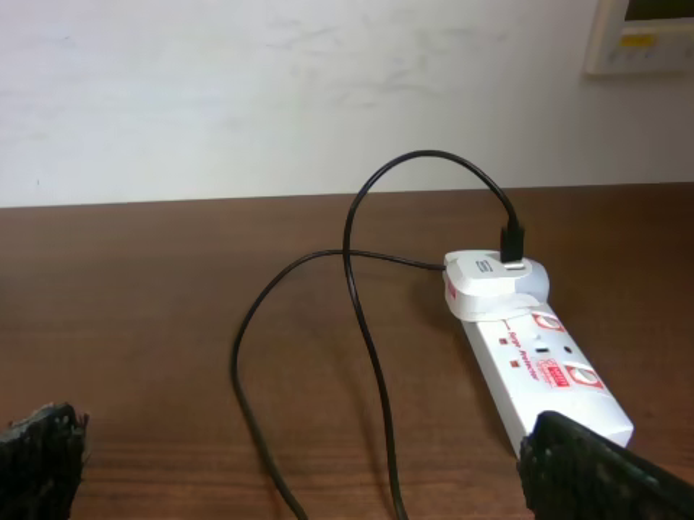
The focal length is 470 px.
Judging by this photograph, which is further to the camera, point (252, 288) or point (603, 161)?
point (603, 161)

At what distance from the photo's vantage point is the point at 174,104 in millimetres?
549

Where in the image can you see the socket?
(544, 379)

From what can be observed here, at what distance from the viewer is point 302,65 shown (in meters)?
0.542

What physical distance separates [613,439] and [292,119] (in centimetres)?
45.8

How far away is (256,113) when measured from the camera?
22.21 inches

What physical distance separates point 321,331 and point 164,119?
353 mm

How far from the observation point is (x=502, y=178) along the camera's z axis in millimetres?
635

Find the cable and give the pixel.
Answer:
(369, 343)

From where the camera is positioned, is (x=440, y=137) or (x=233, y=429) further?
(x=440, y=137)

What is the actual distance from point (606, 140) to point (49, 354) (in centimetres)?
66.4

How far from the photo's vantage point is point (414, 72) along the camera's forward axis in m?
0.558

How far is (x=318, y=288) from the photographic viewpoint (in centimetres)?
43.6

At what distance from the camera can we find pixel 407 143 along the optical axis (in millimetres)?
601

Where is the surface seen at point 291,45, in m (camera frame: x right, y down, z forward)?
(-0.064, -0.245, 0.530)

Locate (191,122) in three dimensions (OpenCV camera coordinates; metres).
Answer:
(-0.191, -0.169, 0.561)

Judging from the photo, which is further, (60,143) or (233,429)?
(60,143)

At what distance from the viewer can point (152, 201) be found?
23.95 inches

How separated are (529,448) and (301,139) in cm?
53.0
